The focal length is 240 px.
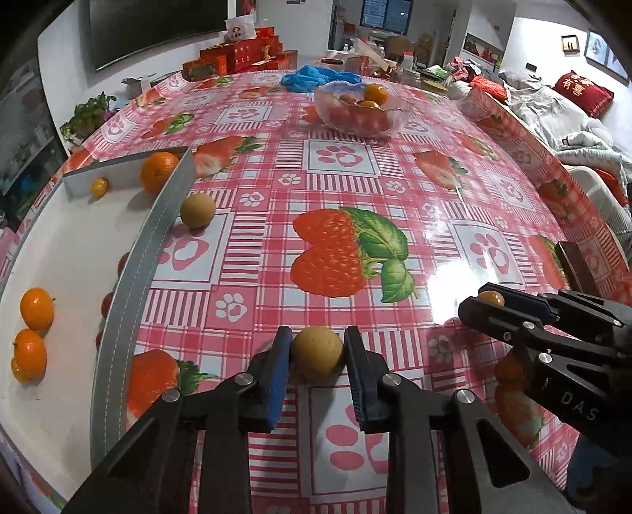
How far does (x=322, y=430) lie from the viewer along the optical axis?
106 mm

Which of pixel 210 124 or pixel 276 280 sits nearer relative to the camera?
pixel 276 280

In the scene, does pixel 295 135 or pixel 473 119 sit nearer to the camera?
pixel 295 135

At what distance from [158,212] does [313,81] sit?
395 mm

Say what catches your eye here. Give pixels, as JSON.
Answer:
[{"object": "sofa", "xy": [572, 115]}, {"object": "white wall", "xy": [66, 59]}, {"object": "dark screen", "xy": [157, 28]}]

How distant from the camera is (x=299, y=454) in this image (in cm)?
9.8

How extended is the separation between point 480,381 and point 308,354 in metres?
0.117

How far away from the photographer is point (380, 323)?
0.463 ft

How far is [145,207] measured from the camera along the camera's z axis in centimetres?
17.6

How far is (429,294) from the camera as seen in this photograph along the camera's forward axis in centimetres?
15.4

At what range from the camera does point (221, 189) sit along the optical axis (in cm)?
19.6

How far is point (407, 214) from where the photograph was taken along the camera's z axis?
0.640ft

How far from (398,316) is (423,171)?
0.182m

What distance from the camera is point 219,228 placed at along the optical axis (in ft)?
0.563

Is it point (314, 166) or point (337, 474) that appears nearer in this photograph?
point (337, 474)

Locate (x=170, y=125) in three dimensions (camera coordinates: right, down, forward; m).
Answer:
(-0.229, -0.224, 0.278)

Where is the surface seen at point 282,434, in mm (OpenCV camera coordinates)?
(-18, 84, 104)

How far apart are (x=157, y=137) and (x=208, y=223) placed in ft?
0.771
